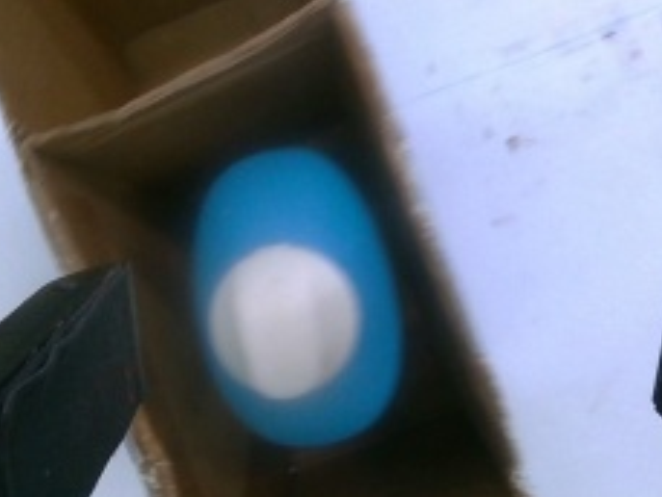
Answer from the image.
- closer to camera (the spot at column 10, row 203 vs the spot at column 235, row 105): the spot at column 235, row 105
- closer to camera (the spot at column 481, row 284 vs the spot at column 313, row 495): the spot at column 313, row 495
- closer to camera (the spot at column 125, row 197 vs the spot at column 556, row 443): the spot at column 125, row 197
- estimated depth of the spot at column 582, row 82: 0.33 metres
